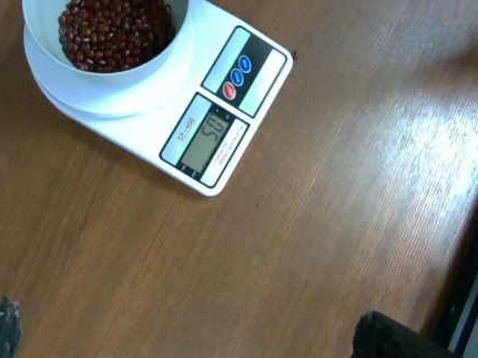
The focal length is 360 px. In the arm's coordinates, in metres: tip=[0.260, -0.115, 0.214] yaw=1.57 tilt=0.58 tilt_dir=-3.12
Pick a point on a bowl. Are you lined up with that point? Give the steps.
Bowl: at (34, 20)
Where the gripper would land: (194, 271)
Error right in the picture: about -0.117 m
Error up in the picture: about 0.183 m
Picture right, in the arm's axes = (cos(yaw), sin(yaw)) = (cos(1.57), sin(1.57)) = (0.001, 1.000)
Picture up, in the arm's axes = (-sin(yaw), cos(yaw)) = (-1.000, 0.001)
Move = error right * picture right + error up * picture up = -0.117 * (0.001, 1.000) + 0.183 * (-1.000, 0.001) = (-0.183, -0.117) m
Target = tip + move = (0.260, -0.115) + (-0.183, -0.117) = (0.077, -0.232) m
Length of the move = sqrt((-0.183)^2 + (-0.117)^2) = 0.217 m
Lined up (within 0.02 m)? 0.217 >= 0.02, so no
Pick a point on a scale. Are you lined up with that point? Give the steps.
Scale: at (183, 116)
Where the gripper would land: (194, 271)
Error right in the picture: about -0.010 m
Error up in the picture: about 0.133 m
Picture right, in the arm's axes = (cos(yaw), sin(yaw)) = (cos(1.57), sin(1.57)) = (0.001, 1.000)
Picture up, in the arm's axes = (-sin(yaw), cos(yaw)) = (-1.000, 0.001)
Move = error right * picture right + error up * picture up = -0.010 * (0.001, 1.000) + 0.133 * (-1.000, 0.001) = (-0.133, -0.010) m
Target = tip + move = (0.260, -0.115) + (-0.133, -0.010) = (0.127, -0.125) m
Length of the move = sqrt((-0.133)^2 + (-0.010)^2) = 0.133 m
Lined up (within 0.02 m)? 0.133 >= 0.02, so no
